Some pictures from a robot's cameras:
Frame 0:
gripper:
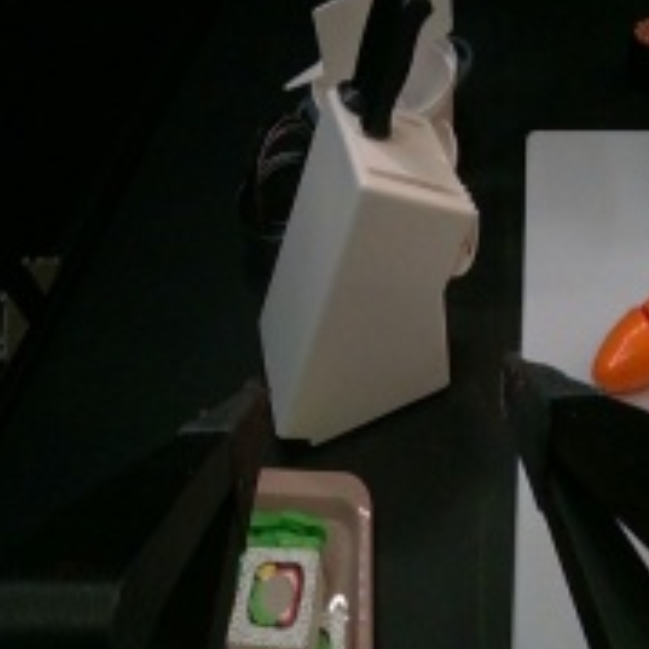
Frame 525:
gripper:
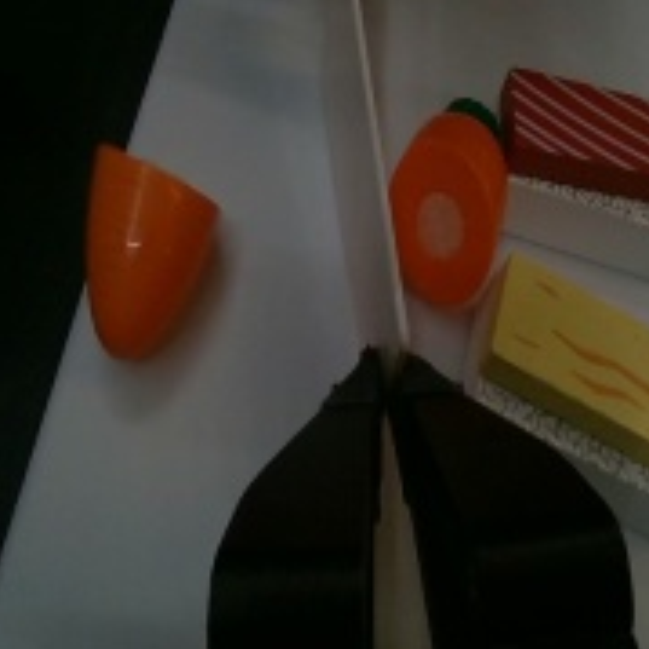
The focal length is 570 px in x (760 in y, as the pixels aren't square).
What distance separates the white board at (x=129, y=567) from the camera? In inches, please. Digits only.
5.9
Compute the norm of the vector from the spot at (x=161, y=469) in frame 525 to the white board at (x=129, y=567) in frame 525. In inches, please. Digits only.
0.8
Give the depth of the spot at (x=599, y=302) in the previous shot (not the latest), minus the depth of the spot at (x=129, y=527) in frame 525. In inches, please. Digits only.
9.1
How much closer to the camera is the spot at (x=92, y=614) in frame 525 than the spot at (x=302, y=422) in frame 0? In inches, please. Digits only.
8.1
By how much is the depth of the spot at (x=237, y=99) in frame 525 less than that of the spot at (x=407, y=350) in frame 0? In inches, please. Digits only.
5.0
